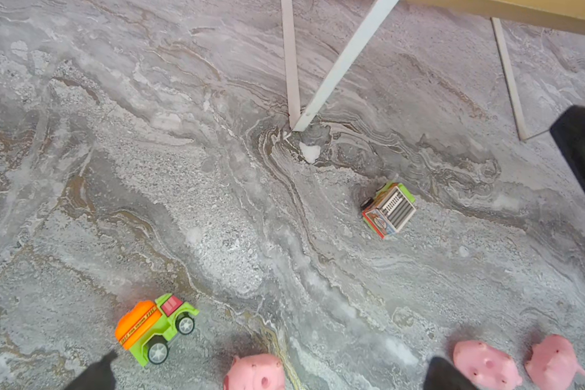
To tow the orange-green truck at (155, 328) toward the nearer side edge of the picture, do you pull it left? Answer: yes
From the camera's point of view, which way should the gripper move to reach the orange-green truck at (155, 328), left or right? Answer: left
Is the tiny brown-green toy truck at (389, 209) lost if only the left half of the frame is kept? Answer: yes
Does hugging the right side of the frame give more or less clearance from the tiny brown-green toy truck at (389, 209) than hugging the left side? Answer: less
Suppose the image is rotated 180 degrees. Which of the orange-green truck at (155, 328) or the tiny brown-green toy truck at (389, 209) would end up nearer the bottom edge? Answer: the tiny brown-green toy truck
